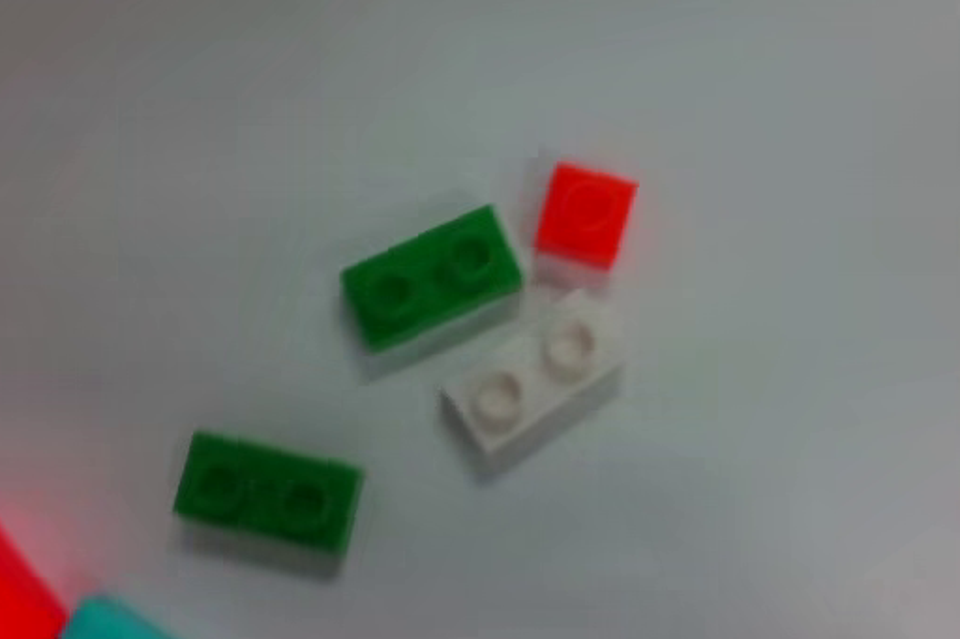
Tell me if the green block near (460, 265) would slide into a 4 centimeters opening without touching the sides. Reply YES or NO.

YES

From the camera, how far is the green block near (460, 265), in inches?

8.2 inches

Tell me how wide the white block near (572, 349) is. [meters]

0.015 meters

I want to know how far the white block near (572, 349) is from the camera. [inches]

8.1 inches

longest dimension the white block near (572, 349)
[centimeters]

3.3 centimeters

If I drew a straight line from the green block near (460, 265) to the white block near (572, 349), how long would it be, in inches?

1.0 inches

